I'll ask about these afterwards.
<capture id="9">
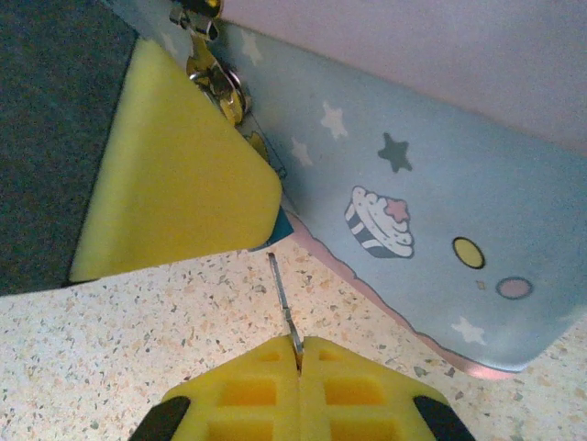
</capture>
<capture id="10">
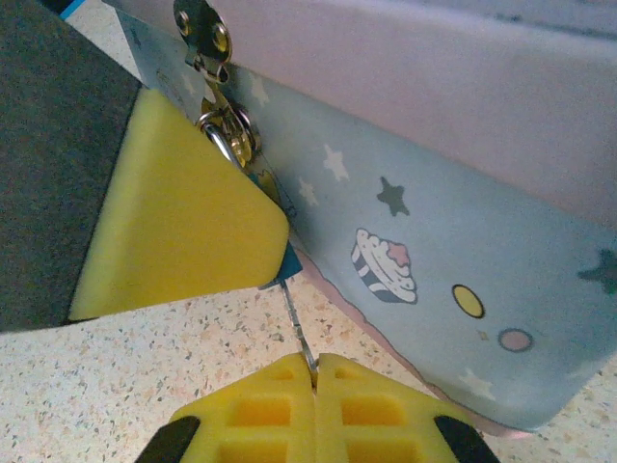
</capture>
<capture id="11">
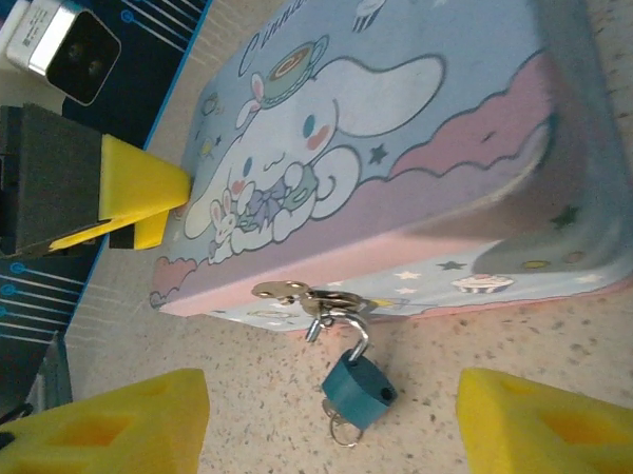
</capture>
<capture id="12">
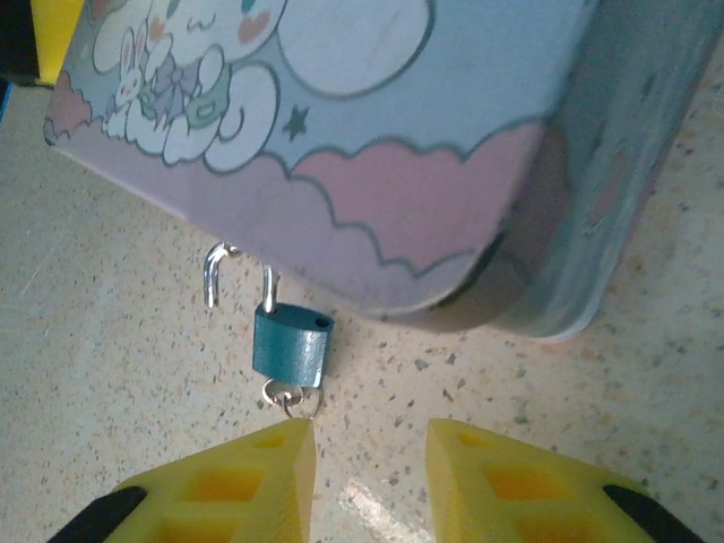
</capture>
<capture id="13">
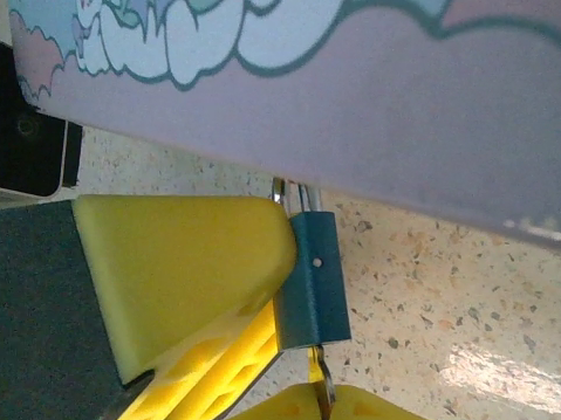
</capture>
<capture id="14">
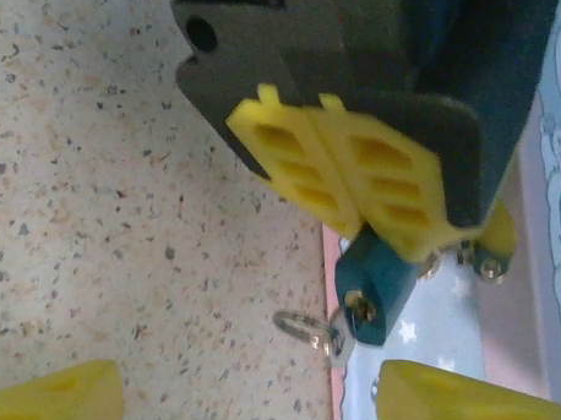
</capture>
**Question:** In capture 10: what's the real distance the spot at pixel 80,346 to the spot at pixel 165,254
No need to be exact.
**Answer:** 0.18 meters

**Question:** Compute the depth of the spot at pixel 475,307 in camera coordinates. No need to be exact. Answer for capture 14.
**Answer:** 0.13 meters

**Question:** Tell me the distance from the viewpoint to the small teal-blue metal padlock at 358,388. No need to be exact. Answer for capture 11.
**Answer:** 0.15 meters

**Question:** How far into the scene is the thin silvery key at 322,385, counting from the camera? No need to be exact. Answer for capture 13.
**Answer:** 0.08 meters

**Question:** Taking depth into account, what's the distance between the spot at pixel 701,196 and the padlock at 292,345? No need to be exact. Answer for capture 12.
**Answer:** 0.11 meters

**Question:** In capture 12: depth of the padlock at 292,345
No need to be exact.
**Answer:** 0.14 meters

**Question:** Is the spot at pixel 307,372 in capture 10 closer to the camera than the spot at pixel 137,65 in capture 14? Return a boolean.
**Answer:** True

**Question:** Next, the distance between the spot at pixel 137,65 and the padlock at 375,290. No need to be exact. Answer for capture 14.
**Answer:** 0.10 meters

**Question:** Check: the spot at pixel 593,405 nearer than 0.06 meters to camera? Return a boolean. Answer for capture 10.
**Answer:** False

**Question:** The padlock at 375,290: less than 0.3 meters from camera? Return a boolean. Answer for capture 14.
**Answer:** True

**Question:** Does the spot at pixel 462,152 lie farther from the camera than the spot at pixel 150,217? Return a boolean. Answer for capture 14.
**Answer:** False

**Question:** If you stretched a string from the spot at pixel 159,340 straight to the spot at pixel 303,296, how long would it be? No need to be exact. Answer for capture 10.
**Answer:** 0.08 meters

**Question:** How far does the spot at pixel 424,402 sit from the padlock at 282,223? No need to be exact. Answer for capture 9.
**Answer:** 0.05 meters

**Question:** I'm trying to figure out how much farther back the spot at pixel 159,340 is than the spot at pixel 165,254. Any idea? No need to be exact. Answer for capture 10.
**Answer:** 0.12 meters

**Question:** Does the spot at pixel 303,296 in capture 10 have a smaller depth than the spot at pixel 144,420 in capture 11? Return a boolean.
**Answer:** False

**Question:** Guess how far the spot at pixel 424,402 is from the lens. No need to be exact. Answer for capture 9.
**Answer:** 0.06 meters

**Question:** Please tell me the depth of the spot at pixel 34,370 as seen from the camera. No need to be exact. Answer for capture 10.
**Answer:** 0.20 meters

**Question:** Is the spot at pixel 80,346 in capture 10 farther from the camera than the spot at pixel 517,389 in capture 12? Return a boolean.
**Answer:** True

